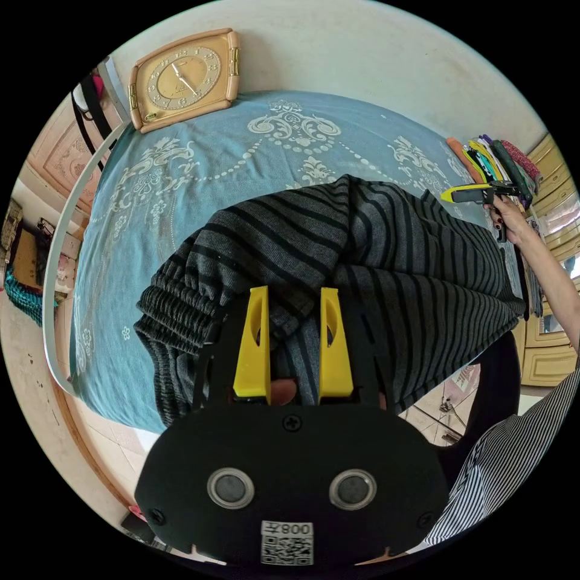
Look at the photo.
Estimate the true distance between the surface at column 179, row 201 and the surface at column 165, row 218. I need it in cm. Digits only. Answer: 4.7
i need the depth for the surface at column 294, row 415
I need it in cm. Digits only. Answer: 5.0
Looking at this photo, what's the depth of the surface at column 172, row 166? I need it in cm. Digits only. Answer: 29.9
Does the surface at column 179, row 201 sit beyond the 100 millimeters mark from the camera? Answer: yes
